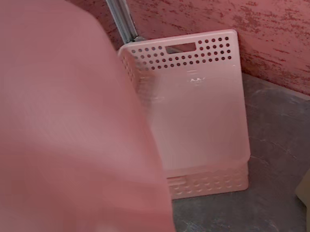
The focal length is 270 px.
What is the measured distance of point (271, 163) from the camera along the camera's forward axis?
41.3 centimetres

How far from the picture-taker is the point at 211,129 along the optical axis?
0.498 meters

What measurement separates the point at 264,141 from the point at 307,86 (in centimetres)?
16.2

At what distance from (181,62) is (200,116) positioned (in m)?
0.157

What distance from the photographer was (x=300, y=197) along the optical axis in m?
0.347

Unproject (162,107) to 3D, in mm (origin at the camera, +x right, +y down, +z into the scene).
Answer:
(22, -16, 586)

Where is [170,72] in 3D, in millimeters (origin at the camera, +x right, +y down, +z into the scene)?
(41, -95, 653)

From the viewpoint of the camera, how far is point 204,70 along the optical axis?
2.042ft

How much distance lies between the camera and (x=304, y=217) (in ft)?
1.113

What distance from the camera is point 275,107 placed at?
0.488 m

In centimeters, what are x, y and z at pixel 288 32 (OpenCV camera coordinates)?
(24.4, -14.6, 45.7)

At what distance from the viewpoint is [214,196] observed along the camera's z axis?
414 mm

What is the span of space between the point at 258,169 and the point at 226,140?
0.078 meters

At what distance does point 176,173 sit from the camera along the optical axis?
0.366 metres

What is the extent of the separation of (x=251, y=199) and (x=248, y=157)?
82 mm

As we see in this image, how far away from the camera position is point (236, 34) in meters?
0.550
